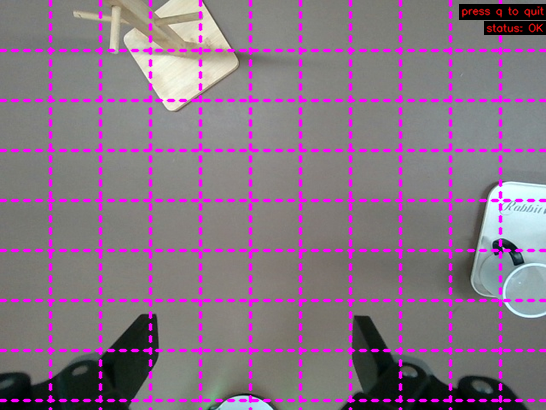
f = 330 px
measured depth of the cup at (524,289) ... 62.0 cm
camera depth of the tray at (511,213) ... 60.8 cm
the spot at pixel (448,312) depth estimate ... 65.1 cm
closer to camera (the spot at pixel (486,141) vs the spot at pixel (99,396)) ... the spot at pixel (99,396)
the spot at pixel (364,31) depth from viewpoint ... 57.6 cm
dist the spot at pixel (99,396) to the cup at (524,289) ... 75.1 cm
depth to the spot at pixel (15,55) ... 62.9 cm
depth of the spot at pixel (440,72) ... 57.8 cm
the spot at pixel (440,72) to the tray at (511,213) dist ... 29.2 cm
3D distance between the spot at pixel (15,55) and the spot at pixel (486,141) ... 89.8 cm
